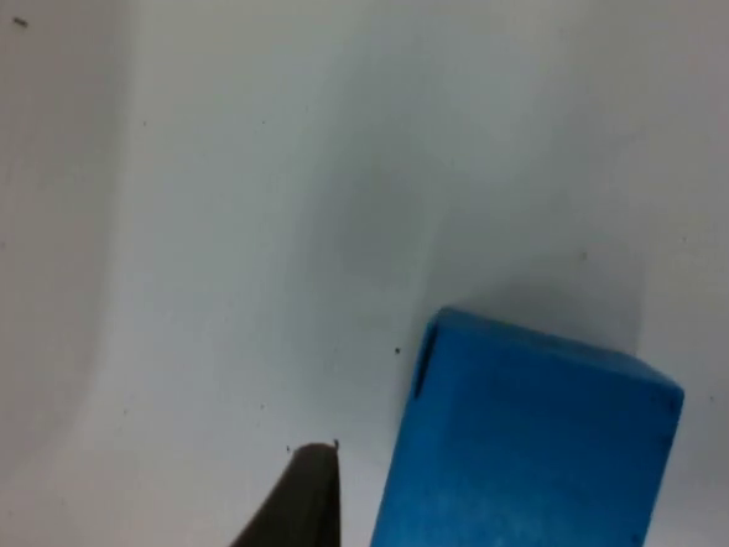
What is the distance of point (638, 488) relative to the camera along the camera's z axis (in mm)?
141

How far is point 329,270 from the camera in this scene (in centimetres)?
20.2

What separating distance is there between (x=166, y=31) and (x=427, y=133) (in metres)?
0.08

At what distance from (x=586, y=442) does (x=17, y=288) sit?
0.16 metres

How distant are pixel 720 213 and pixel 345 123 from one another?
3.80 inches

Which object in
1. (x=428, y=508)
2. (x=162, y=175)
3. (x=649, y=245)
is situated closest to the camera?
(x=428, y=508)

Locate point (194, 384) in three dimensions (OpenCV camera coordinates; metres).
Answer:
(-0.047, 0.031, 0.208)

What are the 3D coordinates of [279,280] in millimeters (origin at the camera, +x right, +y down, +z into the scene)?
(-23, 2, 204)

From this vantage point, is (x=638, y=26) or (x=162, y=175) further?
(x=162, y=175)

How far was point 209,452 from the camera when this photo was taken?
0.21 metres

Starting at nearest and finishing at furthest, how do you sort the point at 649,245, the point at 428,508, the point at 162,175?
the point at 428,508, the point at 649,245, the point at 162,175

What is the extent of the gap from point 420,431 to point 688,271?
0.09m

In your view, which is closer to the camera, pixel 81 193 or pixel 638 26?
pixel 638 26

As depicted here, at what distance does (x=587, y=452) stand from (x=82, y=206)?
0.490ft

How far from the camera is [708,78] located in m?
0.19

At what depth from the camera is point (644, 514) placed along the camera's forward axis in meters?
0.14

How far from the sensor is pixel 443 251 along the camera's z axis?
0.20 meters

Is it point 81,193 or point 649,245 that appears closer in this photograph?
point 649,245

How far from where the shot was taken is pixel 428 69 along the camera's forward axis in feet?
0.65

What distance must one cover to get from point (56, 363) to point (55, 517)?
44 mm

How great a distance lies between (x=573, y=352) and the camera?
16.0cm

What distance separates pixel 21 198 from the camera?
21.6 cm

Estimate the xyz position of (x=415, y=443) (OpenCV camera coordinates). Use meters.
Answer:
(0.010, 0.034, 0.148)
